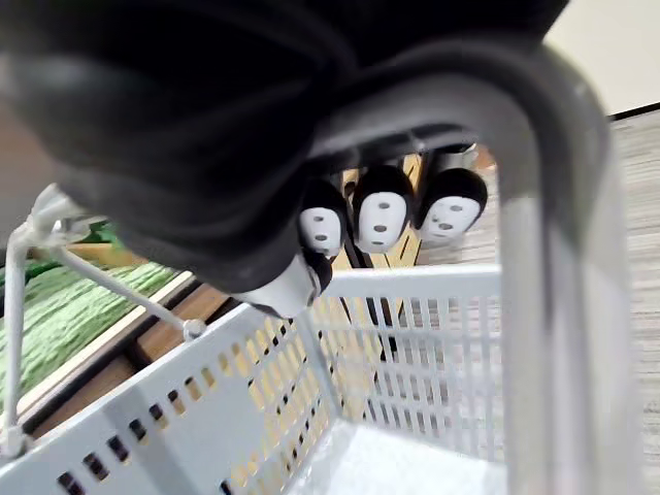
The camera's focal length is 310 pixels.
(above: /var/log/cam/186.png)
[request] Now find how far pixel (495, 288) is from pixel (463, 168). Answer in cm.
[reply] about 18.0 cm
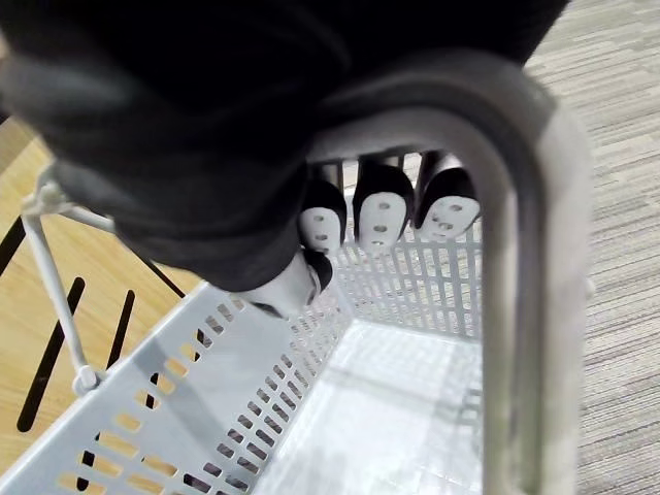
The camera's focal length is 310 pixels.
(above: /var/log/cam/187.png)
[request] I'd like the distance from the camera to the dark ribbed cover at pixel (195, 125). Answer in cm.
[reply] about 5.0 cm
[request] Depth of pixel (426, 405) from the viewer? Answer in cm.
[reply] about 31.1 cm
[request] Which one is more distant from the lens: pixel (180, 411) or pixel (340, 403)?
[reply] pixel (340, 403)
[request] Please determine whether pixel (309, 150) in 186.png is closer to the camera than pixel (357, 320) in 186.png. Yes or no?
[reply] yes
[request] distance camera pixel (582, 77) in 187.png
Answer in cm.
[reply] about 100.6 cm
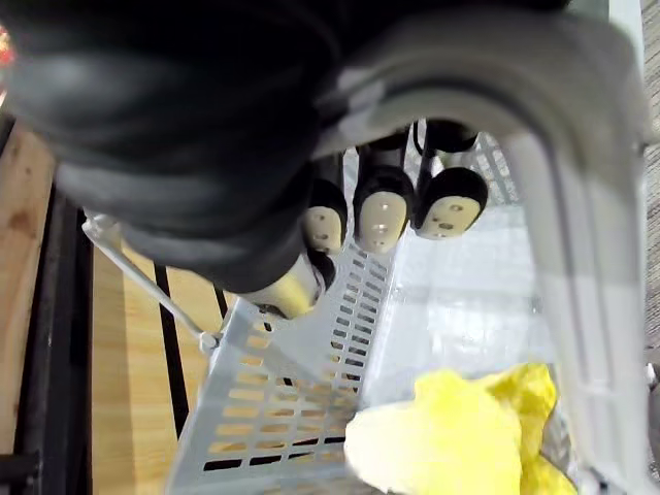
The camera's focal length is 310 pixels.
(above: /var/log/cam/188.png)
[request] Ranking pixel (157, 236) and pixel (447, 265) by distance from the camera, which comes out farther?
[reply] pixel (447, 265)
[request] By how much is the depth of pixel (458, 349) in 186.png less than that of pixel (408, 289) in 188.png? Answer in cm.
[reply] 10.1 cm
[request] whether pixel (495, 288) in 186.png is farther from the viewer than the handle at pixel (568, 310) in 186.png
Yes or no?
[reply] yes
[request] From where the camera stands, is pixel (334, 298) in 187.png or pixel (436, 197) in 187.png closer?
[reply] pixel (436, 197) in 187.png
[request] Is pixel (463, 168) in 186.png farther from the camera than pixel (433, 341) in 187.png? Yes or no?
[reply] no
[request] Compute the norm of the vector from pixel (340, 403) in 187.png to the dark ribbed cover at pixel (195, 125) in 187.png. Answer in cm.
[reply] about 34.1 cm
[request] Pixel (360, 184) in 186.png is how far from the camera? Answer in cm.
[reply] about 9.1 cm
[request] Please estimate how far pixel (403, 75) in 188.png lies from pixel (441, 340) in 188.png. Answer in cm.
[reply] about 31.8 cm
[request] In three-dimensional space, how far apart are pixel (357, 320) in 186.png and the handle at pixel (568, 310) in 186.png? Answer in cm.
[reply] about 26.9 cm
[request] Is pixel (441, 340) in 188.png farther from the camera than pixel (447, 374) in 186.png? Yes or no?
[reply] yes
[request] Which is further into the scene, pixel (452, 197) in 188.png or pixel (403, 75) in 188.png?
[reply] pixel (452, 197) in 188.png
